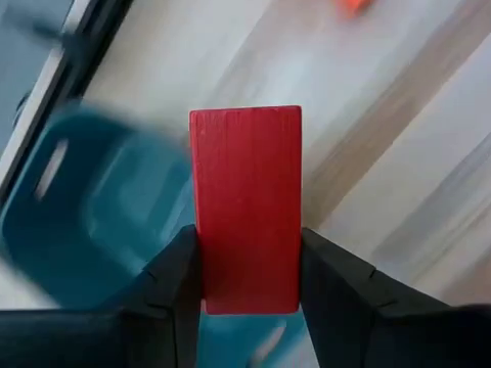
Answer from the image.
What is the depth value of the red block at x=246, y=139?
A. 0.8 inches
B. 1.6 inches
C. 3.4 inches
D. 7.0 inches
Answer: C.
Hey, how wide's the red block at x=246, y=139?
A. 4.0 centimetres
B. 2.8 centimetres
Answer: B.
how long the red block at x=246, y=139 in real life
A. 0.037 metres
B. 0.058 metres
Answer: B.
